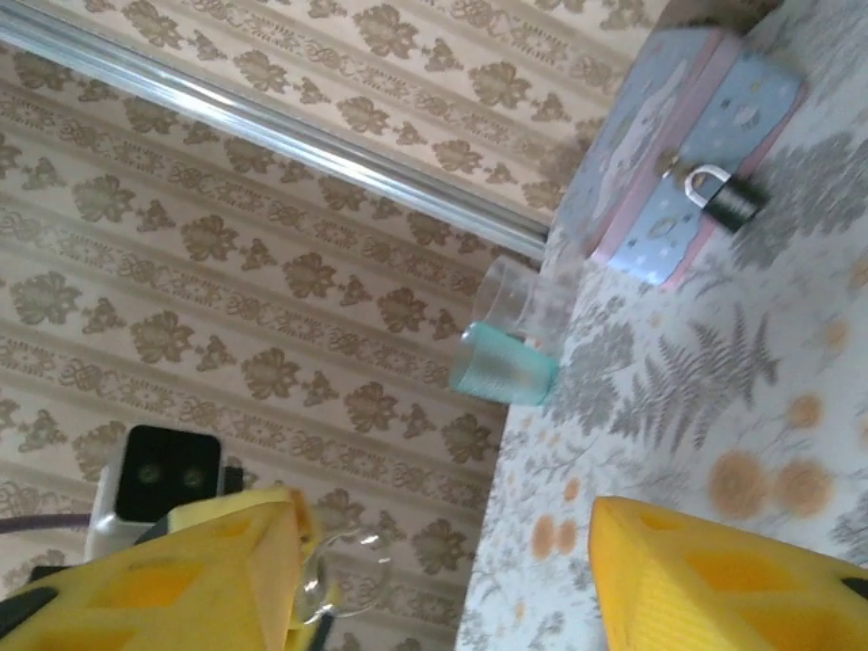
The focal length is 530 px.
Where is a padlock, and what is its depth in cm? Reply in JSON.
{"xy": [737, 202], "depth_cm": 35.8}
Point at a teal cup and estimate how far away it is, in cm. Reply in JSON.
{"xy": [498, 369], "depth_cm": 53.9}
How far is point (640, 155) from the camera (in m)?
0.388
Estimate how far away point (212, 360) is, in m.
0.653
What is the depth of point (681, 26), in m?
0.466
